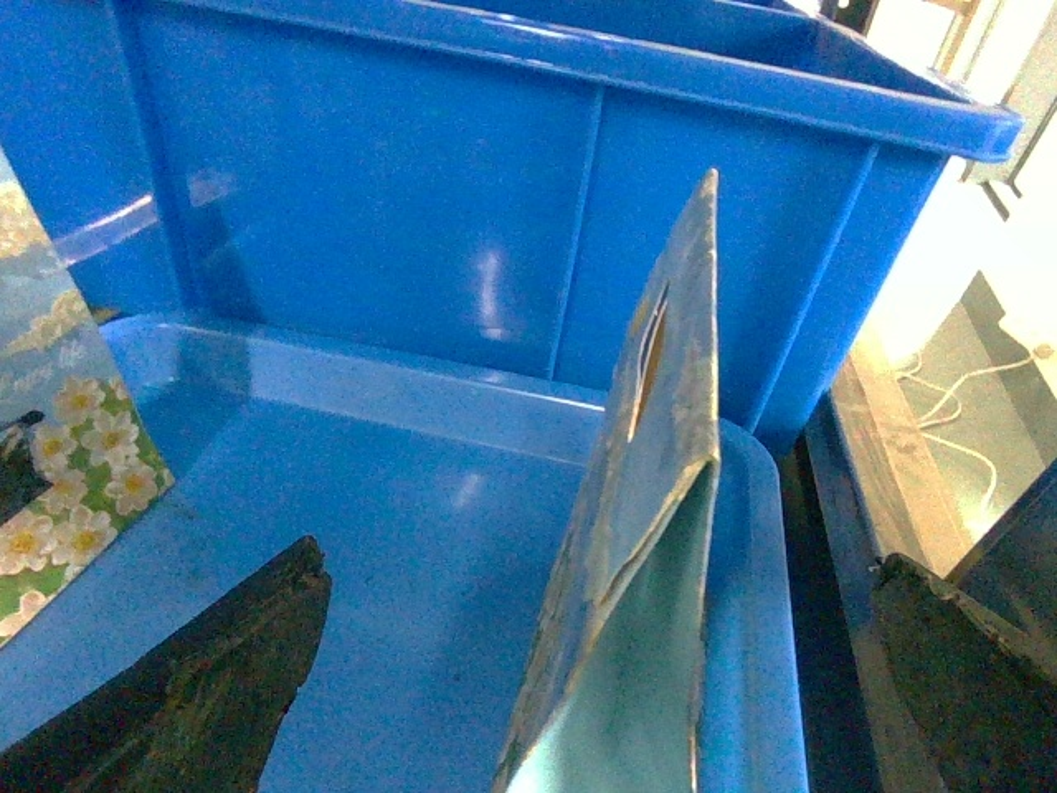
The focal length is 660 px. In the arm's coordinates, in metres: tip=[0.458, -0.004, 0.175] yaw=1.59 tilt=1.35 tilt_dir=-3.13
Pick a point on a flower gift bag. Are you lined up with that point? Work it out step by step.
Flower gift bag: pixel (83, 470)
Going straight down, the gripper lands at: (604, 555)
Error right in the image ≈ -0.176 m
Error up in the image ≈ 0.096 m
Image right, in the arm's axes = (cos(yaw), sin(yaw)) = (cos(1.59), sin(1.59)) = (-0.019, 1.000)
Image up, in the arm's axes = (-sin(yaw), cos(yaw)) = (-1.000, -0.019)
Move = error right · image right + error up · image up = -0.176 · (-0.019, 1.000) + 0.096 · (-1.000, -0.019) = (-0.093, -0.178) m
Target = tip + move = (0.458, -0.004) + (-0.093, -0.178) = (0.365, -0.182) m
Length of the move = √((-0.093)² + (-0.178)²) = 0.201 m
Lined up (within 0.02 m)? 0.201 ≥ 0.02, so no
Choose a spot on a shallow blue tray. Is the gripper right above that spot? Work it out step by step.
Shallow blue tray: pixel (431, 471)
Going straight down, the gripper lands at: (604, 555)
Error right in the image ≈ -0.058 m
Error up in the image ≈ 0.141 m
Image right, in the arm's axes = (cos(yaw), sin(yaw)) = (cos(1.59), sin(1.59)) = (-0.019, 1.000)
Image up, in the arm's axes = (-sin(yaw), cos(yaw)) = (-1.000, -0.019)
Move = error right · image right + error up · image up = -0.058 · (-0.019, 1.000) + 0.141 · (-1.000, -0.019) = (-0.140, -0.061) m
Target = tip + move = (0.458, -0.004) + (-0.140, -0.061) = (0.318, -0.065) m
Length of the move = √((-0.140)² + (-0.061)²) = 0.153 m
Lined up (within 0.02 m)? 0.153 ≥ 0.02, so no
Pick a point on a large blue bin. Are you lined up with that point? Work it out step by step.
Large blue bin: pixel (453, 182)
Going straight down, the gripper lands at: (604, 555)
Error right in the image ≈ -0.048 m
Error up in the image ≈ 0.195 m
Image right, in the arm's axes = (cos(yaw), sin(yaw)) = (cos(1.59), sin(1.59)) = (-0.019, 1.000)
Image up, in the arm's axes = (-sin(yaw), cos(yaw)) = (-1.000, -0.019)
Move = error right · image right + error up · image up = -0.048 · (-0.019, 1.000) + 0.195 · (-1.000, -0.019) = (-0.194, -0.052) m
Target = tip + move = (0.458, -0.004) + (-0.194, -0.052) = (0.264, -0.056) m
Length of the move = √((-0.194)² + (-0.052)²) = 0.201 m
Lined up (within 0.02 m)? 0.201 ≥ 0.02, so no
